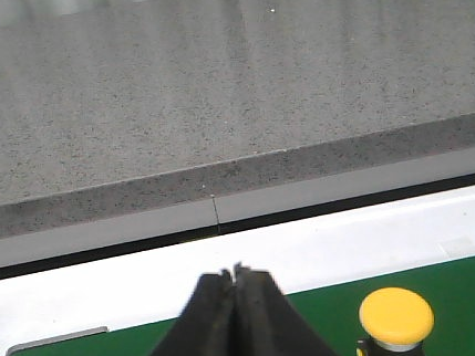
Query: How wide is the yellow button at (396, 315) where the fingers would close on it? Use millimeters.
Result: 40 millimeters
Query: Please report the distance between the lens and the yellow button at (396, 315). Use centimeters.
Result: 30.6 centimeters
